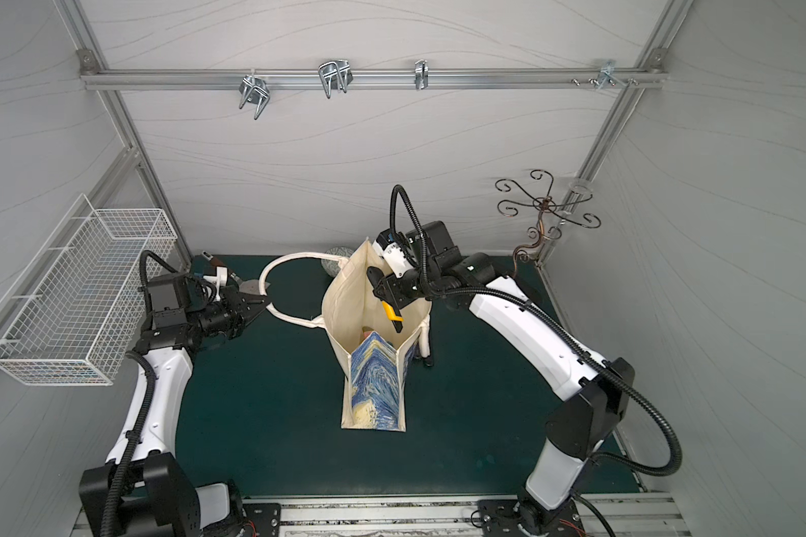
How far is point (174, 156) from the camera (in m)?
0.99
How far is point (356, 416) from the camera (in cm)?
87.5
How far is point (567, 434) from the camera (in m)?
0.49
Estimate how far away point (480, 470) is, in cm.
82.3
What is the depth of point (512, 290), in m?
0.54
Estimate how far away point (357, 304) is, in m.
0.96
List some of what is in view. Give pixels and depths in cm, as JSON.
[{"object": "copper jewelry stand black base", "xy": [547, 203], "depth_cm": 91.2}]
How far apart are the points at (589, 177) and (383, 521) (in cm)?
101.5
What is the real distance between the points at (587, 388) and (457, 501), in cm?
46.6
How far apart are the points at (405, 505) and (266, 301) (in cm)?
51.5
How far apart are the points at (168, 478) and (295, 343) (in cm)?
36.1
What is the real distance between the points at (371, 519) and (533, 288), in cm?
79.6
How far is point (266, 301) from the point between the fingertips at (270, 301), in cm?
1.2
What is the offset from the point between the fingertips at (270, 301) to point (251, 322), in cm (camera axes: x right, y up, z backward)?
-2.9, -4.0, 4.1
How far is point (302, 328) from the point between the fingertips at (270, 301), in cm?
9.8
